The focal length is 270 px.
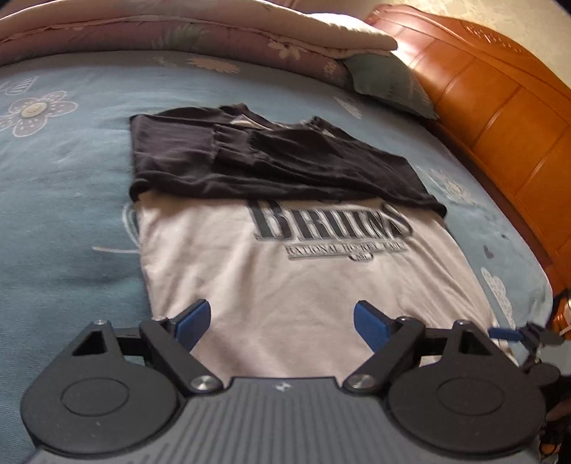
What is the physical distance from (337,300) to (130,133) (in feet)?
1.05

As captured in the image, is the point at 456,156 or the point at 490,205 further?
the point at 456,156

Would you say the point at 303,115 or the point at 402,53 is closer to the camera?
the point at 303,115

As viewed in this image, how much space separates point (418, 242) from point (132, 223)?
34.3 centimetres

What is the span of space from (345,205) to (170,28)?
75.7 centimetres

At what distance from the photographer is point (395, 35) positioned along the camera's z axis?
3.709 ft

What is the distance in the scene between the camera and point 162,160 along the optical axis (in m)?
0.26

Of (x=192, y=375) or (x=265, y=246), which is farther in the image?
(x=265, y=246)

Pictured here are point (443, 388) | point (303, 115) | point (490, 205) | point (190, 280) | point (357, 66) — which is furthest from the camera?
point (357, 66)

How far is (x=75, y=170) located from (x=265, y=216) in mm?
219

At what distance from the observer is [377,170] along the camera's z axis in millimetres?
416

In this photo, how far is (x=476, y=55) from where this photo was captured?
766 mm

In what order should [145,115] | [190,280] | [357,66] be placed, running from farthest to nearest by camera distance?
[357,66]
[145,115]
[190,280]

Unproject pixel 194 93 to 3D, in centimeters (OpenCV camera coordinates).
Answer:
(-16.8, -25.7, 42.8)

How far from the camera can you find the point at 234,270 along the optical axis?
8.28 inches

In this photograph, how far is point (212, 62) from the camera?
61.6cm

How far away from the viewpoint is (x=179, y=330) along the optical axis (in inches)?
4.05

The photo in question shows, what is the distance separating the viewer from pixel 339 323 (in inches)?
8.49

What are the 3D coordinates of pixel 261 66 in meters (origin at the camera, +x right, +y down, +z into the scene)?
(-0.074, -0.533, 0.743)

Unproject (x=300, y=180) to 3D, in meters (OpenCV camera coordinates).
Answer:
(0.019, -0.065, 0.330)

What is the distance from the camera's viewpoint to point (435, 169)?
2.132 ft

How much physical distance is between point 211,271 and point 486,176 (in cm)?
102.5

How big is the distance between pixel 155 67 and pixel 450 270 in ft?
2.36
